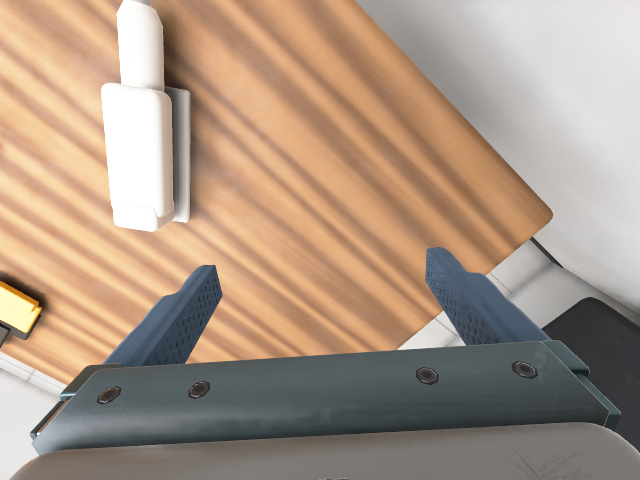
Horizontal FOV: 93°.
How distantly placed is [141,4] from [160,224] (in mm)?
174

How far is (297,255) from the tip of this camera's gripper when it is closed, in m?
0.187

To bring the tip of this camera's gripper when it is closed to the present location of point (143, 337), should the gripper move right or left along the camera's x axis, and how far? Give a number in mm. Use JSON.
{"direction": "left", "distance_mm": 63}

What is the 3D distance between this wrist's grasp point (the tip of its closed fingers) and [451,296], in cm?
6.6

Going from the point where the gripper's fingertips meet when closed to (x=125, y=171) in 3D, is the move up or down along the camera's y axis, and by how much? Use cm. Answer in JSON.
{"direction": "up", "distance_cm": 7.7}

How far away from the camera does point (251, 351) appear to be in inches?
15.79

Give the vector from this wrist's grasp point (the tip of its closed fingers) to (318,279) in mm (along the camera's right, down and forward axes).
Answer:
(-2, 29, 197)

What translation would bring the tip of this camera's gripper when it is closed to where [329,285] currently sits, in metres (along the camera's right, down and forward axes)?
(0.011, 0.037, 0.199)

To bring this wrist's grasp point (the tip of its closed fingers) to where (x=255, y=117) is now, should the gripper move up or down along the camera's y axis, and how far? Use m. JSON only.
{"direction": "up", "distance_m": 0.136}

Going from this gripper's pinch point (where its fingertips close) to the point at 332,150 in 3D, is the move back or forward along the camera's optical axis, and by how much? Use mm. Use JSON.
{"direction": "forward", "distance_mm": 141}

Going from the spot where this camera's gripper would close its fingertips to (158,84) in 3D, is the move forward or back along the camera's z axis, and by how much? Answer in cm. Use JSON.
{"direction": "forward", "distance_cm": 9.1}

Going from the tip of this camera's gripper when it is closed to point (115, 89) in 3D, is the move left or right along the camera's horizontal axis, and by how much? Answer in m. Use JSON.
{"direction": "left", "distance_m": 0.162}

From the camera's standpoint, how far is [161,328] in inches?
4.41

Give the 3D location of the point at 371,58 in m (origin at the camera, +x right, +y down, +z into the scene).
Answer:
(0.047, -0.164, 0.273)

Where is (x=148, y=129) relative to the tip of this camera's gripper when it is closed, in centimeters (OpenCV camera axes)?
(-14.2, -10.9, 8.6)

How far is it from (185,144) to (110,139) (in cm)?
6.1

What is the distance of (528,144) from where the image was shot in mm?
510

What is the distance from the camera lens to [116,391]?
6.9cm

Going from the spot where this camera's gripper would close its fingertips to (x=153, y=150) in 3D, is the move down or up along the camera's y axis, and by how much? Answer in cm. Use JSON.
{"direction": "up", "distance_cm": 9.3}

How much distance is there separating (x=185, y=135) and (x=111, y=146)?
6.3cm
